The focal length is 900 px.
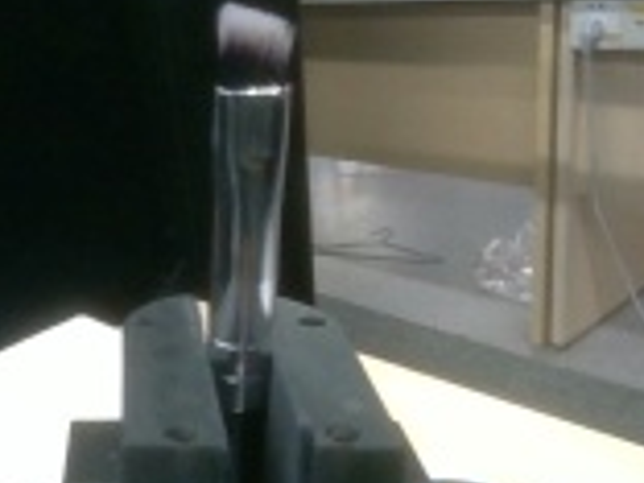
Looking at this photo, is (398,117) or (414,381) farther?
(398,117)

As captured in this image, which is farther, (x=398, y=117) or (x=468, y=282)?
(x=468, y=282)

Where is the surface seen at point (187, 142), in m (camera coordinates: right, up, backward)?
(-0.230, 0.166, -1.514)

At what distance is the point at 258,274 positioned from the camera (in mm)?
94

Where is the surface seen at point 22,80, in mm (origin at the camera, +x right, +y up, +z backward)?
(-468, 254, -1365)

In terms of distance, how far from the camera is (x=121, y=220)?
1557 mm

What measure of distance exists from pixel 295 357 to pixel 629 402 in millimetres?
1765

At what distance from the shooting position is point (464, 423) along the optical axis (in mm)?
510

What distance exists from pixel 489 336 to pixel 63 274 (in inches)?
37.04

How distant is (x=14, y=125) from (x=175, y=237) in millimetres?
360

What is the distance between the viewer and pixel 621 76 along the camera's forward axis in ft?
5.438

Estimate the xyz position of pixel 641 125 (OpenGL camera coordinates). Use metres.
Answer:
(0.526, 0.191, -1.678)

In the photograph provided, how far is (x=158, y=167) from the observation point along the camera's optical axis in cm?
154.6

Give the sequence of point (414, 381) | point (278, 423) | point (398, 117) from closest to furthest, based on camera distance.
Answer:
point (278, 423) → point (414, 381) → point (398, 117)

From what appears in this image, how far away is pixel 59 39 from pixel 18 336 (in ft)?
1.608

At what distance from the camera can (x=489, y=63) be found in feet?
5.842

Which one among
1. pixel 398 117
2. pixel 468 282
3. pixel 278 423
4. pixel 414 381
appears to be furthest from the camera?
pixel 468 282

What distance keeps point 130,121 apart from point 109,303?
0.322m

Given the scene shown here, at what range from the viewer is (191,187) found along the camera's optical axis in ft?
5.061

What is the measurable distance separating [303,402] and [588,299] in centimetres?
192.6

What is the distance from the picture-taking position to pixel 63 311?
149.5 cm

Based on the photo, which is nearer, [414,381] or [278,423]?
[278,423]

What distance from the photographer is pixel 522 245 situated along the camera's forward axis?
228.2 centimetres
